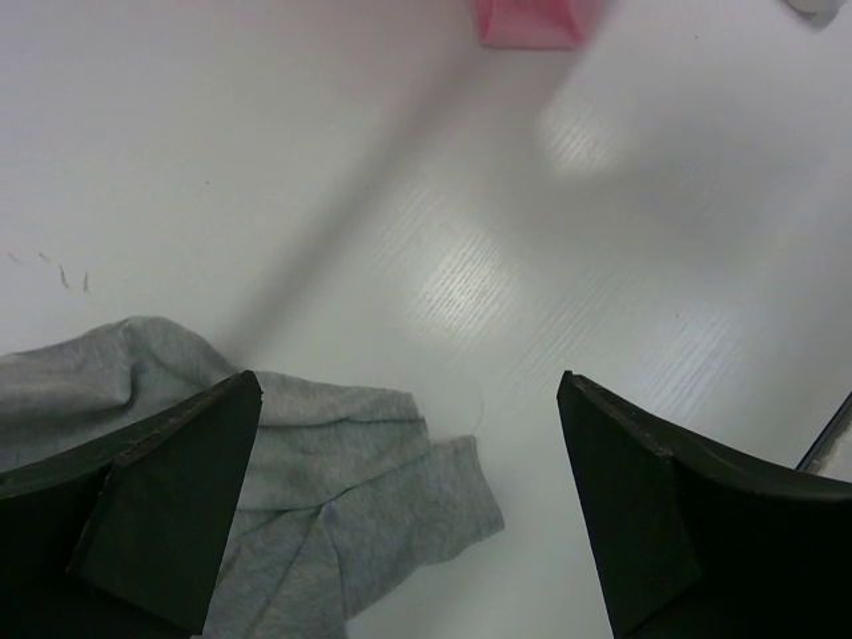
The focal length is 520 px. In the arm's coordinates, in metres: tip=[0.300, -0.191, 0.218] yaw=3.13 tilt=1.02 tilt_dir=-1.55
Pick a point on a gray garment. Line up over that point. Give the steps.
Gray garment: pixel (334, 534)
Spot straight below the gripper: (433, 394)
Gap right in the picture ≈ -0.065 m
Gap up in the picture ≈ -0.091 m
Picture right, in the arm's axes = (cos(yaw), sin(yaw)) = (cos(3.13), sin(3.13)) = (-1.000, 0.012)
Picture up, in the arm's axes = (-sin(yaw), cos(yaw)) = (-0.012, -1.000)
Move = gap right × picture right + gap up × picture up = -0.065 × (-1.000, 0.012) + (-0.091) × (-0.012, -1.000) = (0.066, 0.090) m
New position = tip + move = (0.300, -0.191) + (0.066, 0.090) = (0.366, -0.101) m
Distance to move = √(0.066² + 0.090²) = 0.112 m
Lined up before the move (within 0.02 m)? 0.112 ≥ 0.02, so no
